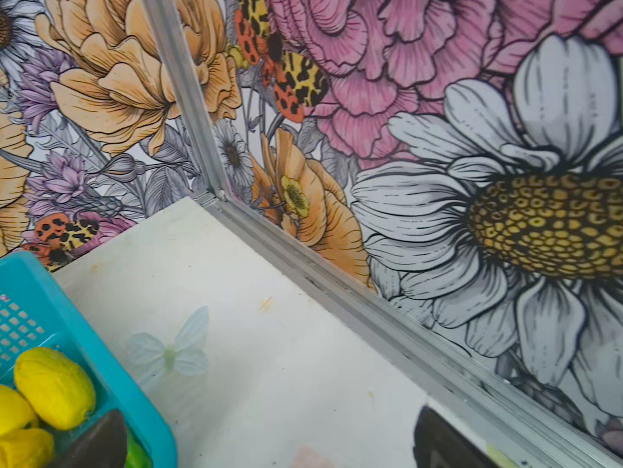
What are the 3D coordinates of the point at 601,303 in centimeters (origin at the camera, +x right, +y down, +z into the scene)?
(19.1, 4.4, 22.4)

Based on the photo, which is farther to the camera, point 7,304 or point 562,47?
point 7,304

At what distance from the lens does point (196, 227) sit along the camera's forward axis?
472 mm

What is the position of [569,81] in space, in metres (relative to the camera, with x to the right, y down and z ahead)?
(0.137, -0.076, 0.185)

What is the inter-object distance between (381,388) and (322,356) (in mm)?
61

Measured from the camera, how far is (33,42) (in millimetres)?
350

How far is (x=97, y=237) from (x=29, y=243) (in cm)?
9.8

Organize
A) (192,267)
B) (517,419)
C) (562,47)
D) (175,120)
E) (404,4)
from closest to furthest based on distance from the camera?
1. (562,47)
2. (404,4)
3. (517,419)
4. (192,267)
5. (175,120)

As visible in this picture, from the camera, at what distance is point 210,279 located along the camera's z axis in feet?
1.275

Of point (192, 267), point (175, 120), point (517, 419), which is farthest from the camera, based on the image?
point (175, 120)

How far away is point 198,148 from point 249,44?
249mm

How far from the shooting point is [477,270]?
280 mm

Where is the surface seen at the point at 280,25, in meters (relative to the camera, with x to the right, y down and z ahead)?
(-0.033, -0.195, 0.307)

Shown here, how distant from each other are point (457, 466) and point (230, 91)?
462 millimetres

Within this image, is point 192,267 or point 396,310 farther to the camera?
point 192,267

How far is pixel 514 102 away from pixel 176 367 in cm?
35.7

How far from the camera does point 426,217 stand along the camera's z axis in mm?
290

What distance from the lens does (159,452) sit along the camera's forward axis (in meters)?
0.162

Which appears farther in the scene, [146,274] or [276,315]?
[146,274]

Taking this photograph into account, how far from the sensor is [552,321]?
253 millimetres

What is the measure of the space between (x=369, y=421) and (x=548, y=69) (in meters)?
0.262

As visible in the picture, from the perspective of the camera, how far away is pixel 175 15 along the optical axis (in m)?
0.432

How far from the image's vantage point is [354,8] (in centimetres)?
24.6
